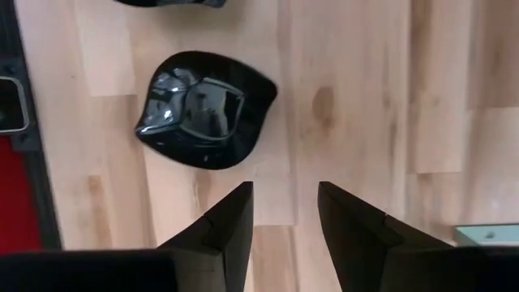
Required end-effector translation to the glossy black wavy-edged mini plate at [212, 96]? Left 5 cm / up 2 cm / forward 9 cm.
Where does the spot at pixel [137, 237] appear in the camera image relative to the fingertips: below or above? Below.
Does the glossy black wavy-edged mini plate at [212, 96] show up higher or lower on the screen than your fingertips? Higher.
